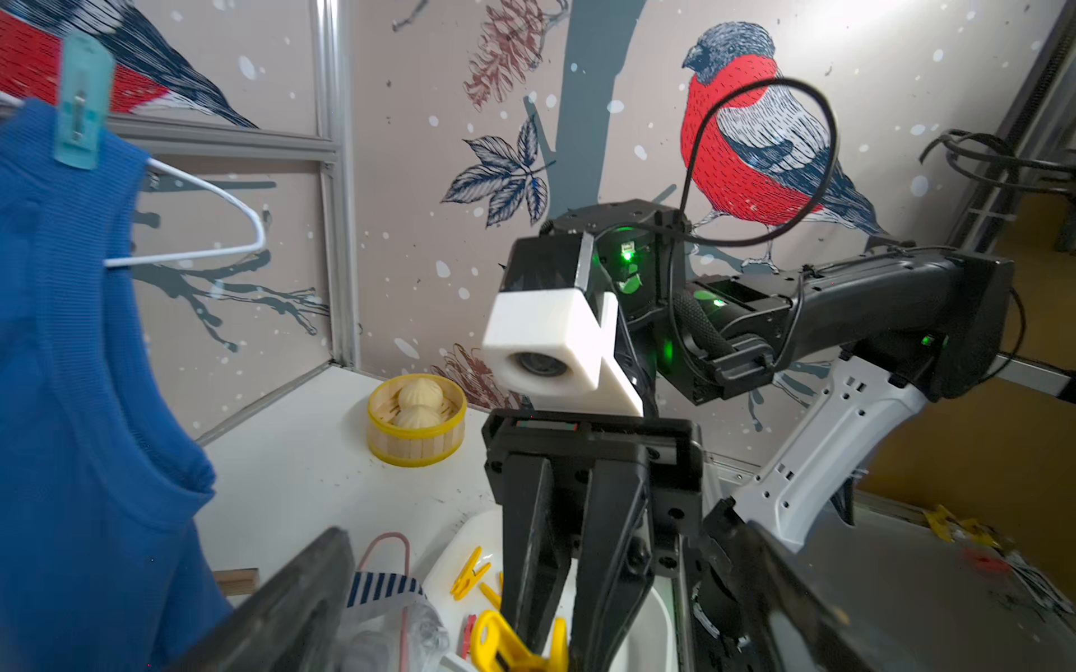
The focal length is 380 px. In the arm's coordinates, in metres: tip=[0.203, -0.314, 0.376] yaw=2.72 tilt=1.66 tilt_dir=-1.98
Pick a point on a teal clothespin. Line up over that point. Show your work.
Teal clothespin: at (87, 66)
Where the gripper would land: (518, 654)
Offset right in the image: about -0.220 m
Offset up in the image: about 0.132 m
Image right, in the arm's axes = (cos(yaw), sin(yaw)) = (cos(2.72), sin(2.72)) = (-0.912, 0.409)
Image up, in the arm's axes = (-sin(yaw), cos(yaw)) = (-0.409, -0.912)
Move = offset right * image right + offset up * image up = -0.220 * (-0.912, 0.409) + 0.132 * (-0.409, -0.912) = (0.147, -0.210) m
Target = tip + move = (0.203, -0.314) + (0.147, -0.210) = (0.350, -0.524) m
Distance to move = sqrt(0.147^2 + (-0.210)^2) = 0.256 m
Lined up to begin with (within 0.02 m)? 0.256 >= 0.02, so no
